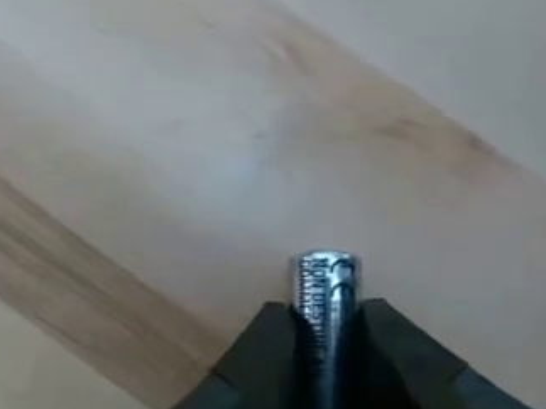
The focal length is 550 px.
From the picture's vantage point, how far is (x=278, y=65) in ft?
0.39

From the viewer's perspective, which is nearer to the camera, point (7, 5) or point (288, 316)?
point (288, 316)

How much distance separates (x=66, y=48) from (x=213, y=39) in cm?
3.1

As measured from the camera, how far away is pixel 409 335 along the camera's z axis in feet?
0.28

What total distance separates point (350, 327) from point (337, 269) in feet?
0.03

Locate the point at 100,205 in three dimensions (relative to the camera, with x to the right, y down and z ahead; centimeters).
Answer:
(-3.5, 0.0, 11.0)

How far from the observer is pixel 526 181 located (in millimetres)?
117

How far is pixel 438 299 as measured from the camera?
0.11m

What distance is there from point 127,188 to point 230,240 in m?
0.02

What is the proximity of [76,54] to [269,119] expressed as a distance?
43 millimetres

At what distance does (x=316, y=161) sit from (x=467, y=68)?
0.04 metres

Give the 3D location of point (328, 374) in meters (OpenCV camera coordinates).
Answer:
(0.009, 0.029, 0.092)

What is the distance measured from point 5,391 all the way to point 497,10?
0.13m

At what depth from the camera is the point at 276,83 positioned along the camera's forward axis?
0.385 feet

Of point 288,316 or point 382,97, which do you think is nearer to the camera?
point 288,316

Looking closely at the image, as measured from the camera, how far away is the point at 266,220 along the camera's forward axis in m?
0.11

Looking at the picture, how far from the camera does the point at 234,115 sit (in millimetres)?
115

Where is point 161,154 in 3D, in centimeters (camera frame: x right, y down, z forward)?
(-2.3, -1.0, 11.3)

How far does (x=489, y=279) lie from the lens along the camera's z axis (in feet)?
0.37

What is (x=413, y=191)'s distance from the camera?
11.5 centimetres

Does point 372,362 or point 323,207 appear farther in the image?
point 323,207
